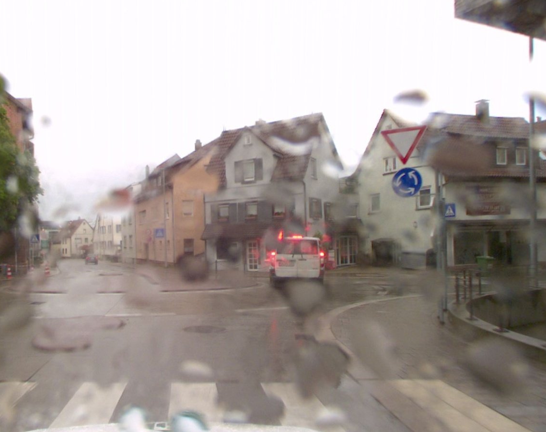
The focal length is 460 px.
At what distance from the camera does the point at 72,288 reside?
14.9 m

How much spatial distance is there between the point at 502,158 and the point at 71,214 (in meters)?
31.0

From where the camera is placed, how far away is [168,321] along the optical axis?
9.17 metres

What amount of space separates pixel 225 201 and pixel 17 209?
46.6 feet

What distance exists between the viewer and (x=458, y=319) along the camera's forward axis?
9173 mm

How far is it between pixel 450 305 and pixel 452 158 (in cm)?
2258

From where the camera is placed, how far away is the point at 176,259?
3753 cm

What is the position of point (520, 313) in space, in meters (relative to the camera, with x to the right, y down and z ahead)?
(6.01, 2.49, 13.57)

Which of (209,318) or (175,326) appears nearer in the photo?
(175,326)

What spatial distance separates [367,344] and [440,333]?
81.3 inches

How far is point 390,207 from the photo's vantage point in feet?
110

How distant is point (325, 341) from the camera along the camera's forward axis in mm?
7396

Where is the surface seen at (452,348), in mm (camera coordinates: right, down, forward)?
(2409, 1862, 7270)

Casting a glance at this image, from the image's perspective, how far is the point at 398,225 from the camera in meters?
33.0

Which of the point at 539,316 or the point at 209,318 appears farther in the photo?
the point at 539,316

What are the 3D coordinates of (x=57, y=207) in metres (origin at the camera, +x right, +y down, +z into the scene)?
(-18.16, -0.85, 36.27)

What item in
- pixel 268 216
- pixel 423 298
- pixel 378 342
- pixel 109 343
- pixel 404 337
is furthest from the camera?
pixel 268 216

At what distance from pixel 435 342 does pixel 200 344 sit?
3.52m

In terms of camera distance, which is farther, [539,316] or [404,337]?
[539,316]

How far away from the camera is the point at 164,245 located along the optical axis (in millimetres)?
40475

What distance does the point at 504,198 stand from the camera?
105 ft

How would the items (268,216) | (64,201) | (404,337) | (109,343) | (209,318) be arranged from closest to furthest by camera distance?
(109,343) < (404,337) < (209,318) < (268,216) < (64,201)

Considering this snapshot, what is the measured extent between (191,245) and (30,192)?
14558 mm
